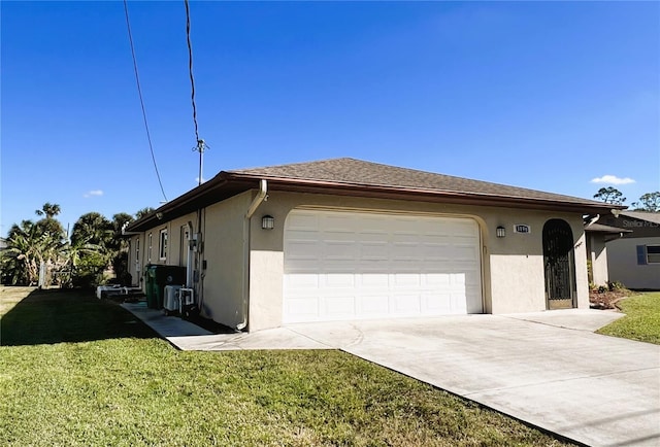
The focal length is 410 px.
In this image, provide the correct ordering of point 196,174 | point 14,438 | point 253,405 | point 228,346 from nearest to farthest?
1. point 14,438
2. point 253,405
3. point 228,346
4. point 196,174

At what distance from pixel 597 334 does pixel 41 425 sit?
8.29 m

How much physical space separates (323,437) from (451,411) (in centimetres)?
120

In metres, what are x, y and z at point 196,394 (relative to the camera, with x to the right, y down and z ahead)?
(-1.33, 1.71, 4.12)

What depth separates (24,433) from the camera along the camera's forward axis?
321 cm

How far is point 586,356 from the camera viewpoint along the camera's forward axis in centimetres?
573

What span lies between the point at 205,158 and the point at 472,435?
1751cm

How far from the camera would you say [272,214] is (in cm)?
781

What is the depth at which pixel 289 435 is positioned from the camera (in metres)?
3.22

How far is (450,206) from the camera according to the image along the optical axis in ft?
31.8

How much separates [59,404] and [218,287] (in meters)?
5.15

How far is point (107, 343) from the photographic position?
6.68 meters

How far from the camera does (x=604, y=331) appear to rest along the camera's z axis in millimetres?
7816

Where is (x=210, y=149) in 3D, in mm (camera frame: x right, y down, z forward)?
(-5146, -3185, 17922)

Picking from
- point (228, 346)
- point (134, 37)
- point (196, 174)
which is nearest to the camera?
point (228, 346)

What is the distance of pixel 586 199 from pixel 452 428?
999 cm

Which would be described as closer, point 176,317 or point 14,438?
point 14,438

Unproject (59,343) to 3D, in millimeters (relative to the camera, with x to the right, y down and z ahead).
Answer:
(-4412, 1958, 6762)

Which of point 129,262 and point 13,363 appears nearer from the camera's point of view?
point 13,363

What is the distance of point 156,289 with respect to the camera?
11352mm

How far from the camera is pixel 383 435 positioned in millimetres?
3223

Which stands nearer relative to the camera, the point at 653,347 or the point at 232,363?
the point at 232,363

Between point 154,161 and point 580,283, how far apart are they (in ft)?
50.0
